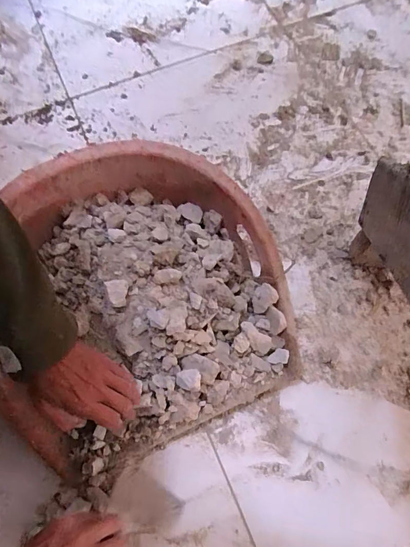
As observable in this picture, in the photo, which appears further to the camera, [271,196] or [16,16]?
[16,16]

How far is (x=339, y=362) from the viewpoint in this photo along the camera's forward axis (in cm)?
56.0

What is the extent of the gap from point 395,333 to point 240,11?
2.617ft

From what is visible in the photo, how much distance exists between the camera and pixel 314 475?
48.2cm

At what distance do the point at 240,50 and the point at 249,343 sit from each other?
2.219 feet

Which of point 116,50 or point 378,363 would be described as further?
point 116,50

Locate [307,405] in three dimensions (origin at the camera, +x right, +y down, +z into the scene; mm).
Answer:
(157, 209, 531)

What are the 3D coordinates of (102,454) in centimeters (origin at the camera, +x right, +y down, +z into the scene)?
(-14.4, 26.6, 49.9)

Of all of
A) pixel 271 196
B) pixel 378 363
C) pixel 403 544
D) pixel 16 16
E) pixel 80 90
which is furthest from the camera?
pixel 16 16

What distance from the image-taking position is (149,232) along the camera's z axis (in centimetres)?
57.3

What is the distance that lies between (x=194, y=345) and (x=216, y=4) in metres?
0.828

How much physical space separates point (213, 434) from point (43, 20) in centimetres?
98.5

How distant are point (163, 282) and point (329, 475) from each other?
358 mm

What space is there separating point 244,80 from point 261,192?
0.284 metres

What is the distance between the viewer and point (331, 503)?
462mm

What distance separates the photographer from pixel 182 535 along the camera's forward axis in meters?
0.456

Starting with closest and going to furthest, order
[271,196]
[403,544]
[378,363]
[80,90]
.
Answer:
[403,544]
[378,363]
[271,196]
[80,90]

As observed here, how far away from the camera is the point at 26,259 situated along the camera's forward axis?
0.371 m

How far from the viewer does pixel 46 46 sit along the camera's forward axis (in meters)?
0.964

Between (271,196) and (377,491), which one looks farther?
(271,196)

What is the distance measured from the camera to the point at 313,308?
61.2 cm

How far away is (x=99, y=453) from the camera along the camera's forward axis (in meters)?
0.500

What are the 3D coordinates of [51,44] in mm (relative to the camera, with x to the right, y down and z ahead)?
(-331, -470, 964)
